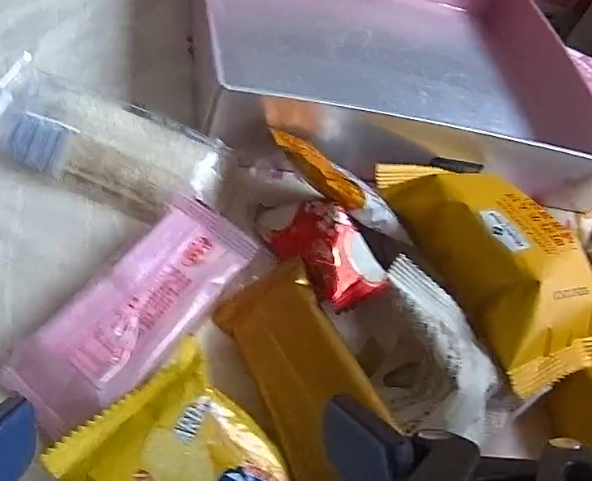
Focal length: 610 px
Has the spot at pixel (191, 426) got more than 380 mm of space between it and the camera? No.
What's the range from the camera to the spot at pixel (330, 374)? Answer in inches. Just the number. 7.8
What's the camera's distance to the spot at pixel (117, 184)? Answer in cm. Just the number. 23.6
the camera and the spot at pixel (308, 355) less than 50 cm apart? Yes.
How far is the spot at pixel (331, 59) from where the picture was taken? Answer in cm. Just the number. 34.5
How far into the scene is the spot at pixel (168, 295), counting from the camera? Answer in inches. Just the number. 8.0
